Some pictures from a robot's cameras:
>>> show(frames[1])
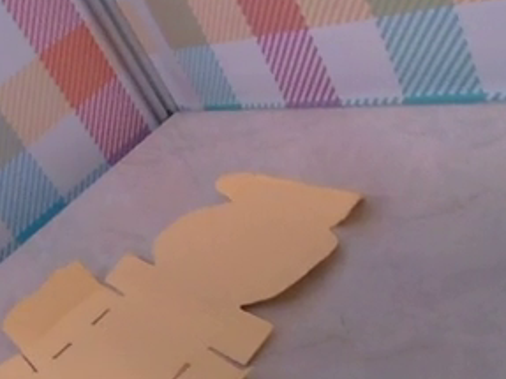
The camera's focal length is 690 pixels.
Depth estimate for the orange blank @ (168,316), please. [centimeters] Along the camera's viewing axis, the orange blank @ (168,316) is 56.2 cm out.
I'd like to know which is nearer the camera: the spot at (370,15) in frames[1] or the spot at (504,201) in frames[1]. When the spot at (370,15) in frames[1] and the spot at (504,201) in frames[1] are compared by distance to the camera, the closer is the spot at (504,201) in frames[1].
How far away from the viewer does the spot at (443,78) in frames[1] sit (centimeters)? The spot at (443,78) in frames[1] is at a depth of 66.8 cm.
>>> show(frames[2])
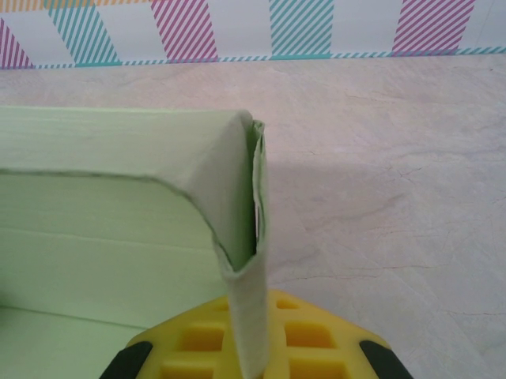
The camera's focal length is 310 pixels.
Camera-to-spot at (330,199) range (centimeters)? The spot at (330,199) lies at roughly 28.3 cm from the camera.
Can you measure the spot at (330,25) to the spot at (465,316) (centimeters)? From the spot at (330,25) to the spot at (465,316) it is 39.4 cm.
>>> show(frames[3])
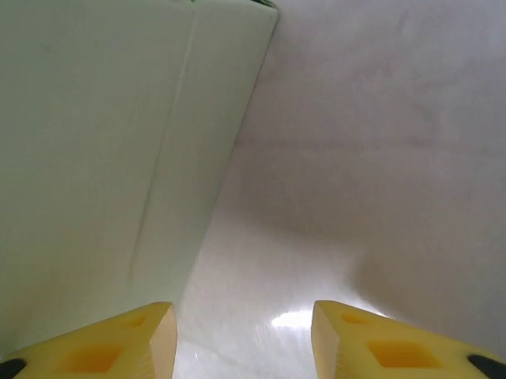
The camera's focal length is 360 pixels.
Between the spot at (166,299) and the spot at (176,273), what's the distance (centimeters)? A straight line from the spot at (166,299) to the spot at (176,273) would be 1.2 cm long.
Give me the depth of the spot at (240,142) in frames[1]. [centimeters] The camera sees the spot at (240,142) in frames[1] at a depth of 78.5 cm.
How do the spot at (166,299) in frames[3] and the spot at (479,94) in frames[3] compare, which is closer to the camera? Comparing the spot at (166,299) in frames[3] with the spot at (479,94) in frames[3], the nearer to the camera is the spot at (479,94) in frames[3].
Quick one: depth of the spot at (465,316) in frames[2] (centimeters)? The distance from the camera to the spot at (465,316) in frames[2] is 20.8 cm.
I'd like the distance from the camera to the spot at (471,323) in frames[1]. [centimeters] From where the picture was taken, the spot at (471,323) in frames[1] is about 41.6 cm away.
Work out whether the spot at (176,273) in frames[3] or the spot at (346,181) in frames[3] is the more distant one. Of the spot at (176,273) in frames[3] and the spot at (346,181) in frames[3], the one farther from the camera is the spot at (176,273) in frames[3].
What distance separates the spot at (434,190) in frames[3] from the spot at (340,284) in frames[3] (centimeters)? Measured point to point, the spot at (434,190) in frames[3] and the spot at (340,284) in frames[3] are 3.7 cm apart.
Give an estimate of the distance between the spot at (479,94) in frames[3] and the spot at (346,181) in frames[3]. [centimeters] Going straight from the spot at (479,94) in frames[3] to the spot at (346,181) in frames[3] covers 3.5 cm.
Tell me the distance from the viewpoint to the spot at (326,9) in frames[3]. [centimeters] The estimated depth of the spot at (326,9) in frames[3] from the camera is 9.1 cm.
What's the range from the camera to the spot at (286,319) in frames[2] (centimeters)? Along the camera's viewing axis, the spot at (286,319) in frames[2] is 7.2 cm out.
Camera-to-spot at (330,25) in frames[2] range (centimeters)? Along the camera's viewing axis, the spot at (330,25) in frames[2] is 43.6 cm out.
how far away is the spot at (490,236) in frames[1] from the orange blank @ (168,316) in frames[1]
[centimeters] Between the orange blank @ (168,316) in frames[1] and the spot at (490,236) in frames[1], the distance is 25.4 cm.
